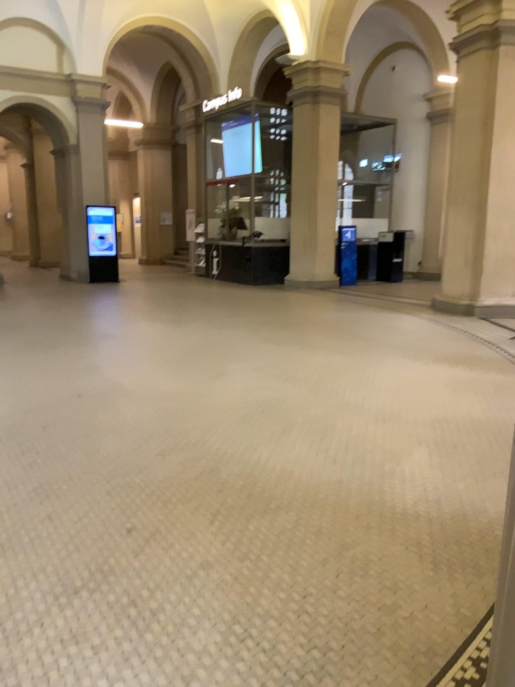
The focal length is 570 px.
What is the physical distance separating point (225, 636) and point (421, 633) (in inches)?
26.5

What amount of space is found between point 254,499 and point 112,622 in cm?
106

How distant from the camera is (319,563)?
2371 millimetres

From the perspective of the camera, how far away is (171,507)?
283 cm

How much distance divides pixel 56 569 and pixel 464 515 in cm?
188

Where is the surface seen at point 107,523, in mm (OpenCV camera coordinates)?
(-705, 847, 2666)

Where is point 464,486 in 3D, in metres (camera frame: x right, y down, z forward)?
(1.11, 0.78, 3.09)

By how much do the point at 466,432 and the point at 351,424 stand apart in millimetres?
780

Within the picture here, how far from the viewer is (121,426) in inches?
155

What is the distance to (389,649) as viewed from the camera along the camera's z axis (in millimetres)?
1894

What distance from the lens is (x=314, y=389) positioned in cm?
482

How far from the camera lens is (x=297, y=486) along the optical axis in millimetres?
3080

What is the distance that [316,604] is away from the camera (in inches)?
83.3

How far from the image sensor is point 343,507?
9.34 ft

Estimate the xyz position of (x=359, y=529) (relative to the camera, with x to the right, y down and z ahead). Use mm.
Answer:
(466, 865, 2646)

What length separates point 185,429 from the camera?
3.90 metres

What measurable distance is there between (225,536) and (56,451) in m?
1.45
